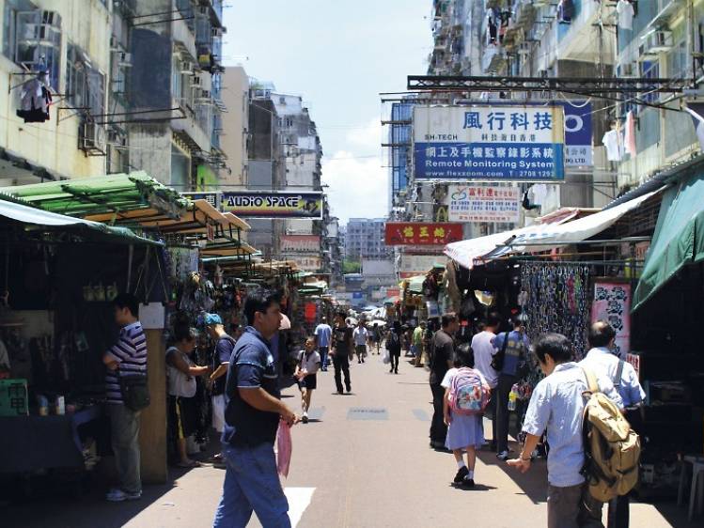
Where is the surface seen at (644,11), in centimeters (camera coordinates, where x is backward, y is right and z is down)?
(-1931, 633, -546)

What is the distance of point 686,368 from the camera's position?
8733 mm

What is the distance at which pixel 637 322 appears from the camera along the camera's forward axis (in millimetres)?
8936

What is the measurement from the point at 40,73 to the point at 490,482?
1195 cm

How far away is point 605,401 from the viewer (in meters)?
5.70

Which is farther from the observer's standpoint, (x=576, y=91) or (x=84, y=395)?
(x=576, y=91)

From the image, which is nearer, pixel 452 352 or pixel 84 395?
pixel 84 395

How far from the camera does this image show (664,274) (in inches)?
264

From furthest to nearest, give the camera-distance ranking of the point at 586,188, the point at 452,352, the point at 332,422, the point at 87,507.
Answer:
the point at 586,188
the point at 332,422
the point at 452,352
the point at 87,507

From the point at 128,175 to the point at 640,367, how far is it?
5.45 m

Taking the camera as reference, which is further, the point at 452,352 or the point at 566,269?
the point at 452,352

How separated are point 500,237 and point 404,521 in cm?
578

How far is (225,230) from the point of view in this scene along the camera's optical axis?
43.2ft

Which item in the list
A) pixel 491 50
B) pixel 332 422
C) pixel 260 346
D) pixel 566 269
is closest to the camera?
pixel 260 346

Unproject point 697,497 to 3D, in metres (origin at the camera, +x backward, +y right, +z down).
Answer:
(-7.78, 3.01, 2.04)

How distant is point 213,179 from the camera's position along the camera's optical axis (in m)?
39.3

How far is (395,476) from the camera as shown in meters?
9.95

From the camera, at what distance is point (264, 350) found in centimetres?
575

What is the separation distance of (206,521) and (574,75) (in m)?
20.6

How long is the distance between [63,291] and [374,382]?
15.1 metres

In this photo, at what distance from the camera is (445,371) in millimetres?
11882

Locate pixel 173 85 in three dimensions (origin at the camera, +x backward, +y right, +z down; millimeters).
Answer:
(-30206, -6044, -6060)

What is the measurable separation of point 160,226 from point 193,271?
1085mm
